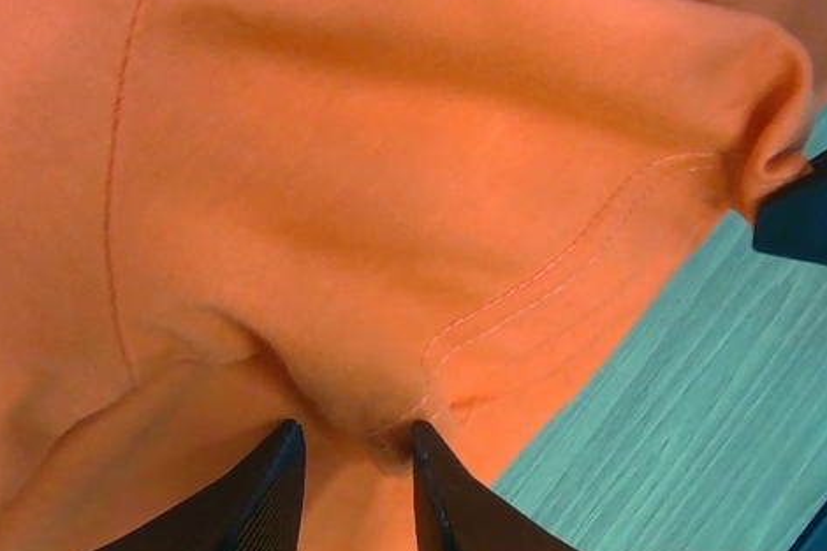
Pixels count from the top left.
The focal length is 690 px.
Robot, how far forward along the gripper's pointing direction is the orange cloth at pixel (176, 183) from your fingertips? 1.1 cm
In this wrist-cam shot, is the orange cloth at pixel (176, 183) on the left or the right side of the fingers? Left
